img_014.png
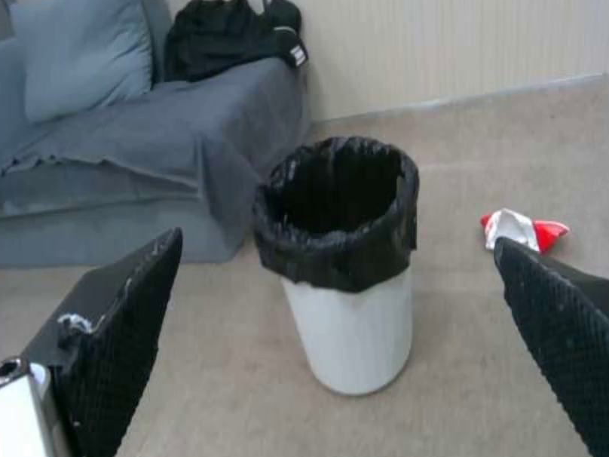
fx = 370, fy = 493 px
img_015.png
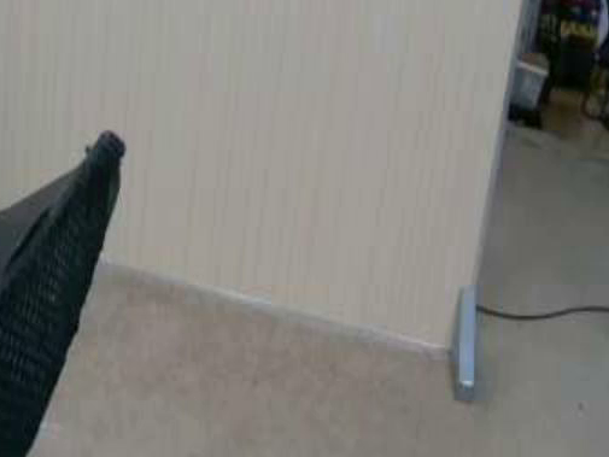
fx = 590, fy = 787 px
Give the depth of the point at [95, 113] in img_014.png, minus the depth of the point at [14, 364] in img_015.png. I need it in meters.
1.26 metres.

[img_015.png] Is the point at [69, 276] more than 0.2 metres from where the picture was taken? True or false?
False.

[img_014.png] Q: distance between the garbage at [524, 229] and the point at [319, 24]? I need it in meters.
1.00 metres.

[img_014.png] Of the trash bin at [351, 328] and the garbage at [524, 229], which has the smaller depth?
The trash bin.

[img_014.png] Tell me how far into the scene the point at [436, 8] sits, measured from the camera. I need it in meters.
1.31 metres.

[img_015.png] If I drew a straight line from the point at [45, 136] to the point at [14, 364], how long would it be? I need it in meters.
1.17 metres.

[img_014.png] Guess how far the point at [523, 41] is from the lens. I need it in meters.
1.27 metres.

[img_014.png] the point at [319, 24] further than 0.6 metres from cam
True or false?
True.

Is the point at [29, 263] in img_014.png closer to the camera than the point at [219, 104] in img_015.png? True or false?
False.

